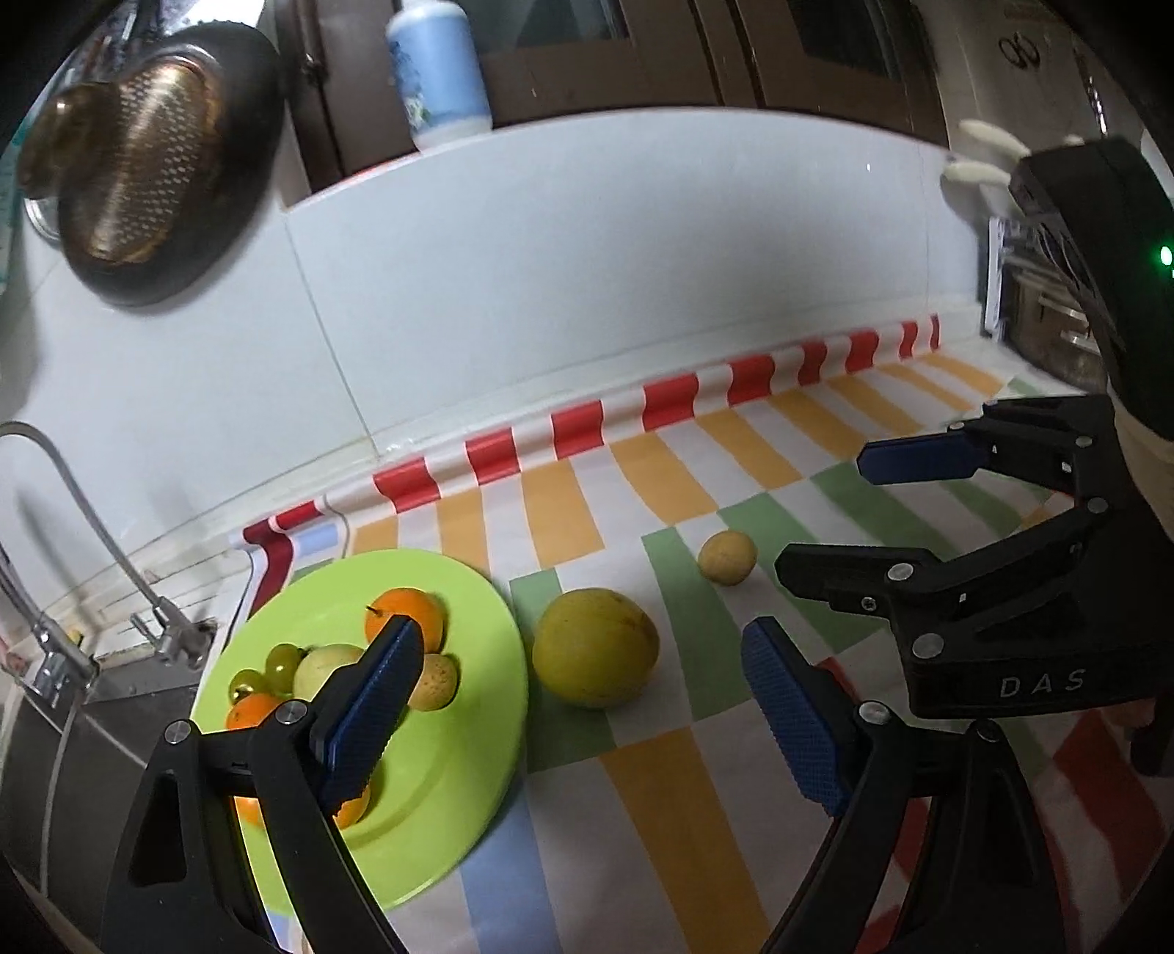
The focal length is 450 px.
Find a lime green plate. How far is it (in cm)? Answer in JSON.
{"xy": [456, 734], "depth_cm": 17.0}
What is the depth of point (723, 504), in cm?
26.5
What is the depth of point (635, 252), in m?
0.295
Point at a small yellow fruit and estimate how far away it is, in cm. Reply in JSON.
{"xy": [726, 557], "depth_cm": 20.8}
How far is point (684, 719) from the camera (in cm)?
16.5
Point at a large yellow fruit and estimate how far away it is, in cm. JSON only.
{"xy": [594, 646], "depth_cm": 15.8}
